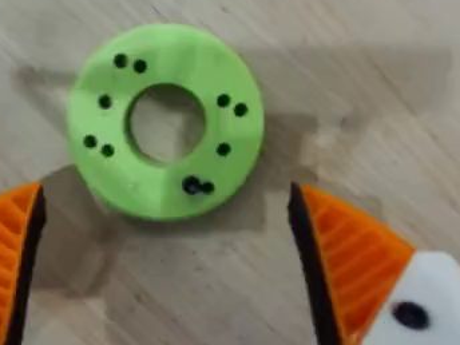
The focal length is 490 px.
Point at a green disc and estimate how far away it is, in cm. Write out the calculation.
Position in the image: (162, 54)
Endpoints: (68, 122), (262, 122)
Size in pixels = 262 - 68 = 194 px
Real size ≈ 8.9 cm
Depth = focal length * real size / size in pixels = 490 * 8.9 / 194 = 22.5 cm
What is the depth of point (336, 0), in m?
0.24
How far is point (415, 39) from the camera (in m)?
0.24
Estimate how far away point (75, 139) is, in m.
0.23
